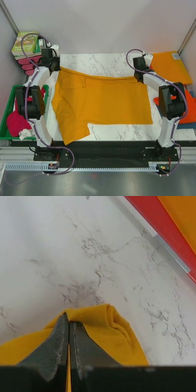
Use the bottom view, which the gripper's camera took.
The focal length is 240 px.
* **the red sheet @ column 149, row 218 depth estimate:** 0.211 m.
* **depth of point column 183, row 203:** 0.214 m.
* **Distance (point column 67, row 239, the red sheet @ column 149, row 218):** 0.073 m.
* **distance from camera to point column 130, row 241:** 0.227 m.
* **point column 98, row 303 camera depth:** 0.221 m.
* **depth of point column 67, row 239:** 0.220 m.
* **sensor-to-point column 74, row 223 distance:** 0.222 m.
* **true distance point column 160, row 329 to point column 98, row 303:** 0.060 m.
